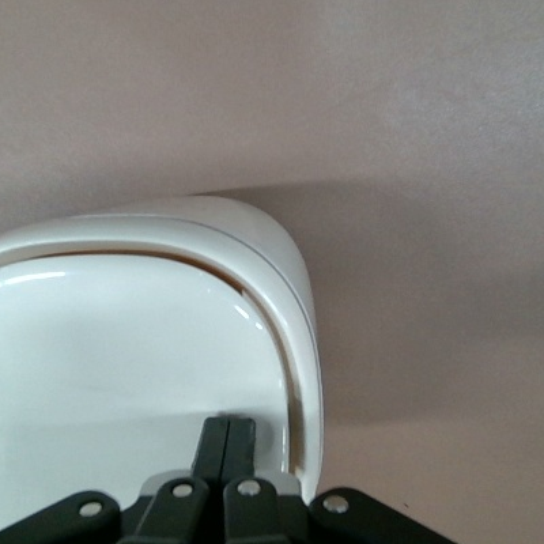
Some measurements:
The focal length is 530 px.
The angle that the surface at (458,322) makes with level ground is 0°.
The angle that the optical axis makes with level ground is 76°.
